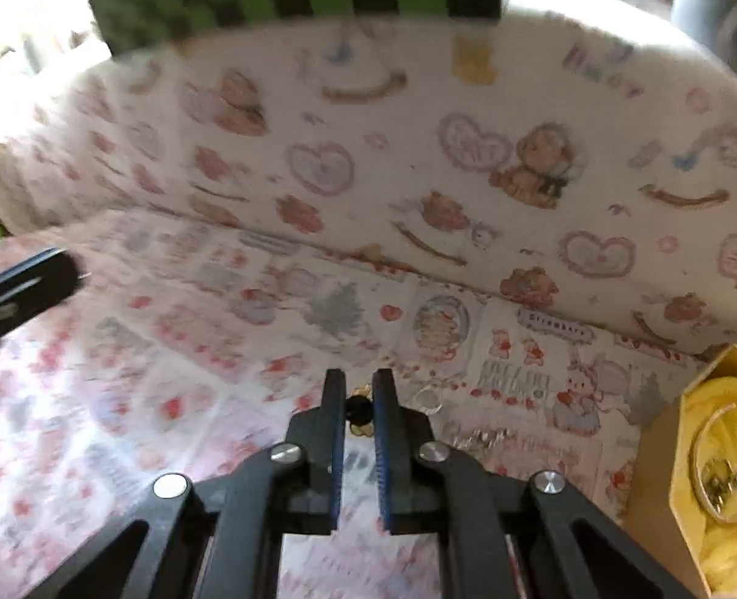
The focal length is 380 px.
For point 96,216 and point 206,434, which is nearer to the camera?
point 206,434

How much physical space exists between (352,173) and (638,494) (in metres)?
0.197

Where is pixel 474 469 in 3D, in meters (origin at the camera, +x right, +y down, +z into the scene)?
(0.024, 0.039, 0.076)

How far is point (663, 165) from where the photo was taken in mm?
95

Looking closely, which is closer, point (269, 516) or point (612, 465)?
point (269, 516)

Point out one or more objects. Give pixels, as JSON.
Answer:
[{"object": "clear ring", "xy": [431, 400]}]

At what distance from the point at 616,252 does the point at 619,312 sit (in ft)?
0.139

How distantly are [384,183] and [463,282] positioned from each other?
0.226ft

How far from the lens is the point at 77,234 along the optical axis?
11.13 inches

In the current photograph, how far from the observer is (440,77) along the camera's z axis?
0.360 feet

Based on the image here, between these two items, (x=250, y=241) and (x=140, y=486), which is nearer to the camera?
(x=140, y=486)

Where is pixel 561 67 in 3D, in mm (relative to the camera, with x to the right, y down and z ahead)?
(61, -71, 89)

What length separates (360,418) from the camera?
122 mm

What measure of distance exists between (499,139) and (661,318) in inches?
4.91

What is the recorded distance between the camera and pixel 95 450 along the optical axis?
0.150 metres

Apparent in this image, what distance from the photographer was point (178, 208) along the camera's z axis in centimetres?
24.5

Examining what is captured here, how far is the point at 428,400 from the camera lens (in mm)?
164

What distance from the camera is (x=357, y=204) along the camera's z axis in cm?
18.0
